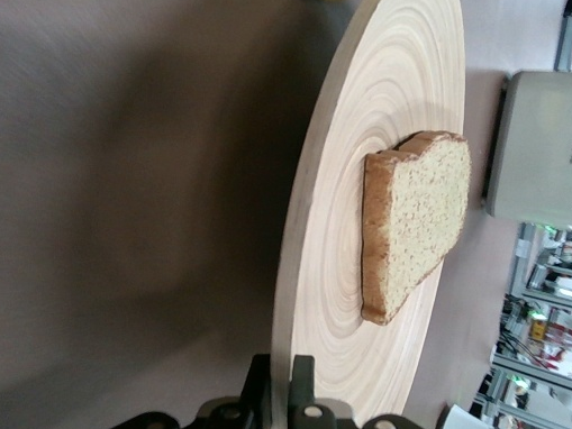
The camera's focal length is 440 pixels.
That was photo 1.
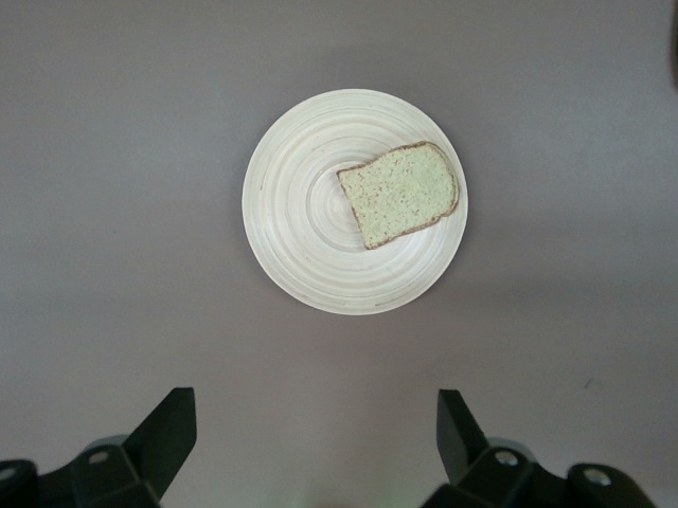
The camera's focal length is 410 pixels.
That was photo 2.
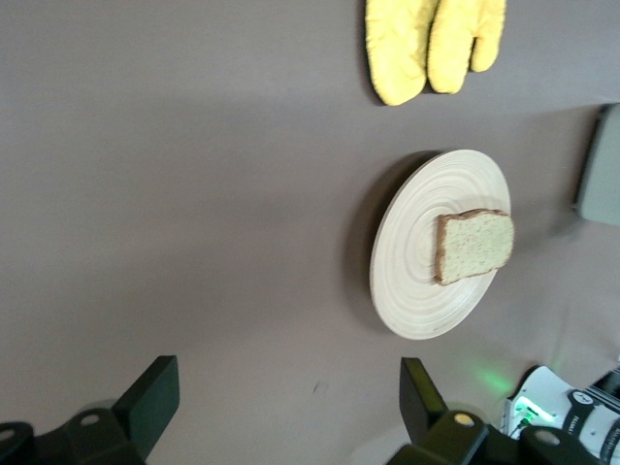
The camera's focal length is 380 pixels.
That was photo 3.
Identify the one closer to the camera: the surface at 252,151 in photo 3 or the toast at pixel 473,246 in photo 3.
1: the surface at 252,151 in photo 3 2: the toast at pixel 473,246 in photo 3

1

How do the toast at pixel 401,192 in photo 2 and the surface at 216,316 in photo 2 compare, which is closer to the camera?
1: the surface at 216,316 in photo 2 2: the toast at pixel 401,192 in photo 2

2

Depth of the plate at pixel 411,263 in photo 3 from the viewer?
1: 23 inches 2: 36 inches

1

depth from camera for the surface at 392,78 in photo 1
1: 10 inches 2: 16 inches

1

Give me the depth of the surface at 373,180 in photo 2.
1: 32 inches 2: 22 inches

2

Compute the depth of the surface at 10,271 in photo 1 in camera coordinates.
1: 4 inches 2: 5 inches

2

